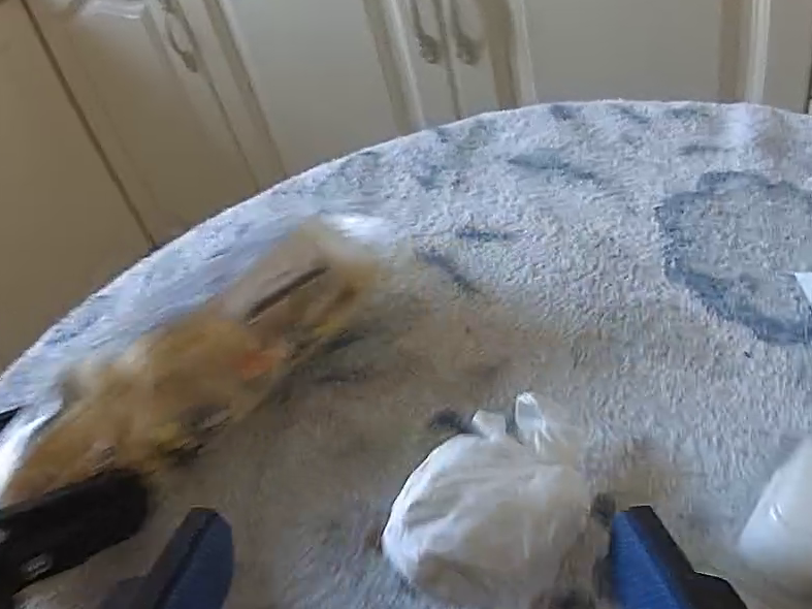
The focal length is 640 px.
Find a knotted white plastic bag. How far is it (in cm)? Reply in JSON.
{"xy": [484, 524], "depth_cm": 11.1}
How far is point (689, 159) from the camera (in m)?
0.210
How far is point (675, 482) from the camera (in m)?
0.137
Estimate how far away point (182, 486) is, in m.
0.165
